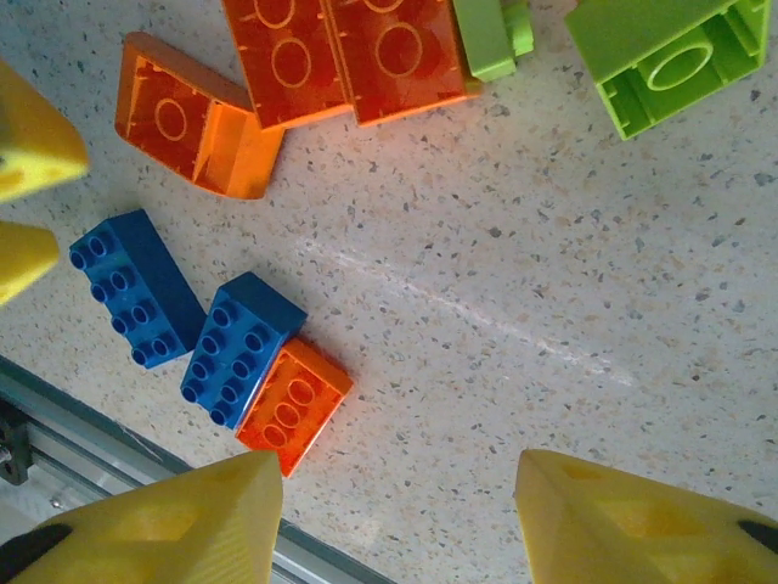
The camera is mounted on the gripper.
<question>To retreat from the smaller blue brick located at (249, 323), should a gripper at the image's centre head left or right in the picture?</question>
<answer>Right</answer>
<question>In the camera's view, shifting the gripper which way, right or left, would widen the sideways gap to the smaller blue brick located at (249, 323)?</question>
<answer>Right</answer>
